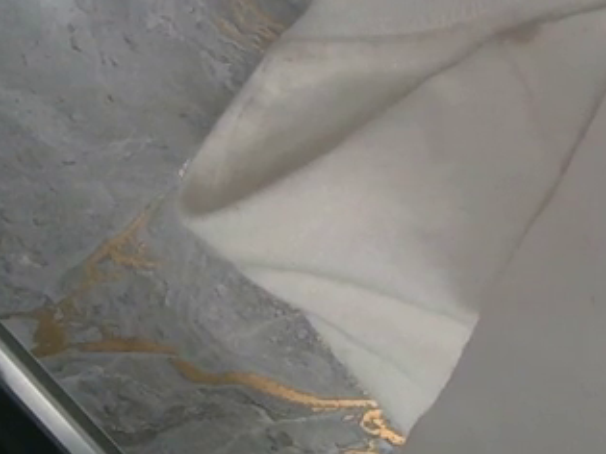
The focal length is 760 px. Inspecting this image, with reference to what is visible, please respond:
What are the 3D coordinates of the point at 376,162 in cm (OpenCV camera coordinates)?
(1.5, -1.3, 15.6)

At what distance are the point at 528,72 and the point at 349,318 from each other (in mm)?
67

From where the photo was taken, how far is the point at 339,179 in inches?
6.12

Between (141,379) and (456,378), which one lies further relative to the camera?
(141,379)

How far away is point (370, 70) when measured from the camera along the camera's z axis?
0.168m

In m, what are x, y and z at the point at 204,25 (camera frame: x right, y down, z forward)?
(-0.022, -0.046, 0.178)

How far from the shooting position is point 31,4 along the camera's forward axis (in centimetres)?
18.7

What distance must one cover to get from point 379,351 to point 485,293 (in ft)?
0.094

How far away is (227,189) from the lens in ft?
0.550

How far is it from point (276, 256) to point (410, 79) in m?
0.049

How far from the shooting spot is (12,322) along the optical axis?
0.689ft

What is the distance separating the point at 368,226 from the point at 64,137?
3.27 inches

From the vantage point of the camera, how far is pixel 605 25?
0.156 m

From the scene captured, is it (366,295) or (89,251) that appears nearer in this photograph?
(366,295)

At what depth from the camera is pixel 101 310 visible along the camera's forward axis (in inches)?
7.99

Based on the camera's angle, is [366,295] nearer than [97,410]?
Yes

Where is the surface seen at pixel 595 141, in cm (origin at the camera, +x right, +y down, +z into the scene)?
(6.4, -1.9, 16.0)

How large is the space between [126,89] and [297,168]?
0.053 meters

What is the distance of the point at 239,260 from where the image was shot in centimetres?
16.6

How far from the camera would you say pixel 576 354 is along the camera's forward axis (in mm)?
160

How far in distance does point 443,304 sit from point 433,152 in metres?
0.033

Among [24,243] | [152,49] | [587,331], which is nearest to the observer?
[587,331]

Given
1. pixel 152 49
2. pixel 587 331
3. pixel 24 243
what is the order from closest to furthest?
1. pixel 587 331
2. pixel 152 49
3. pixel 24 243
